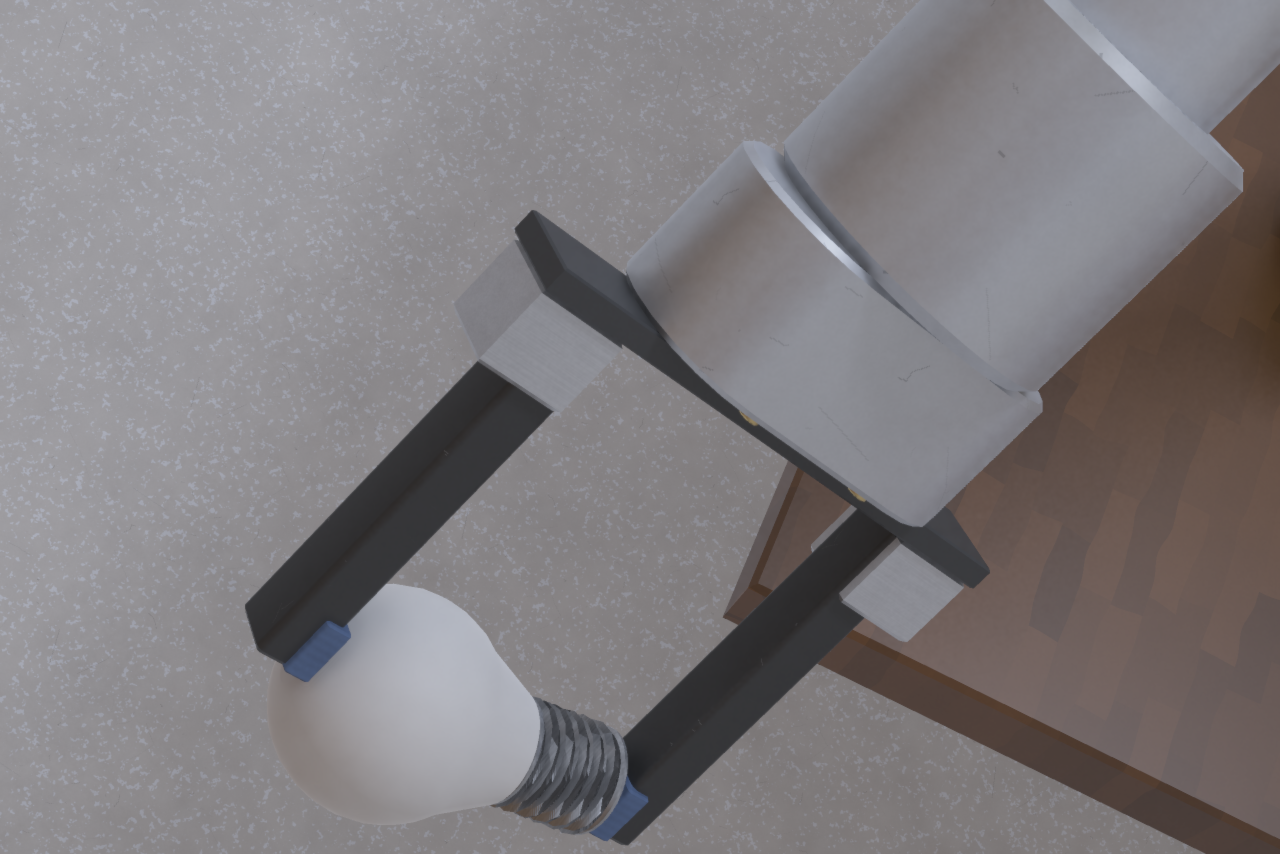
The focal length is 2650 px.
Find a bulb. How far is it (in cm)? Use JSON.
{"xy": [437, 726], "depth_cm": 53.1}
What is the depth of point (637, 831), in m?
0.587
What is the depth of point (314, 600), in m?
0.521
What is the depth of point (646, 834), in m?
1.488
